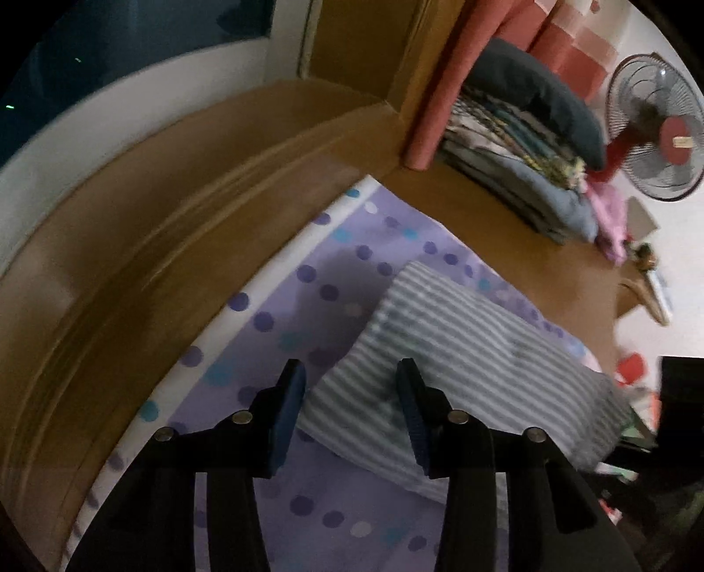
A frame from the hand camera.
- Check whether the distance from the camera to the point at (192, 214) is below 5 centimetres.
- no
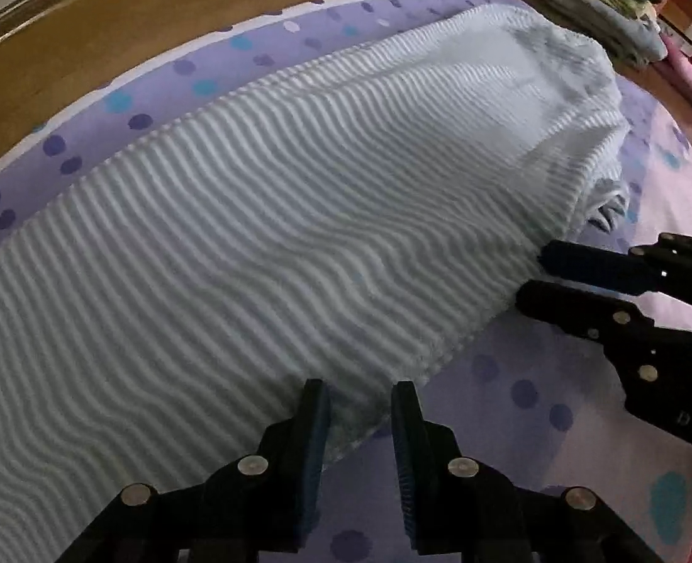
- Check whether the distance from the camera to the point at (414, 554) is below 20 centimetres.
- yes
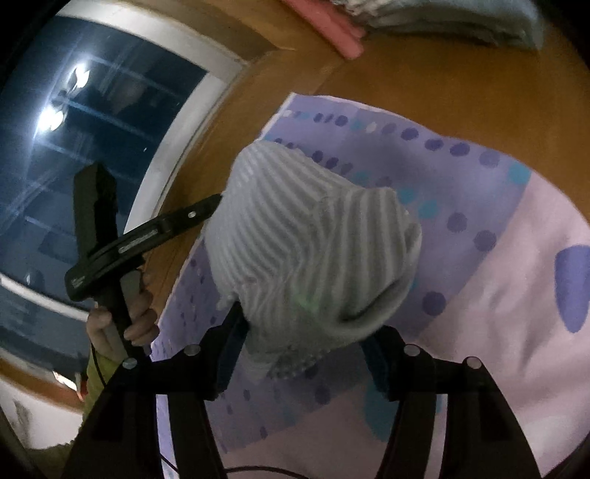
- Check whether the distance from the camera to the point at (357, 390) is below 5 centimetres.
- no
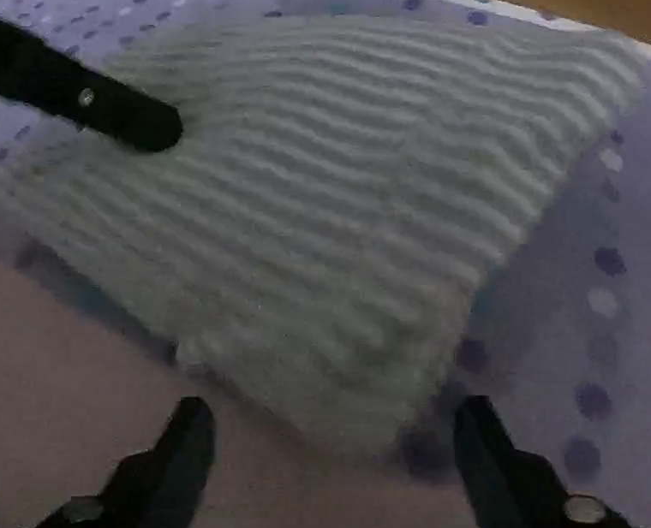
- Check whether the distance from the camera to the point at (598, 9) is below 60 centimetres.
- yes
